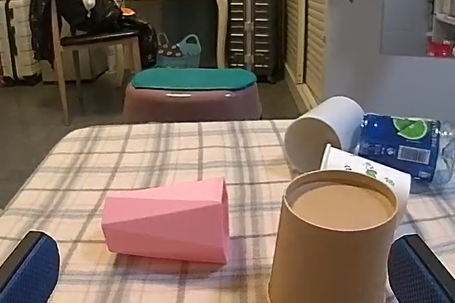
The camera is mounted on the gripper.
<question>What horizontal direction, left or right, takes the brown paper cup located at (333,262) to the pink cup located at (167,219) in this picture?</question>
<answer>Left.</answer>
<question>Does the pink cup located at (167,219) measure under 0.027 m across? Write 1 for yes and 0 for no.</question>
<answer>0</answer>
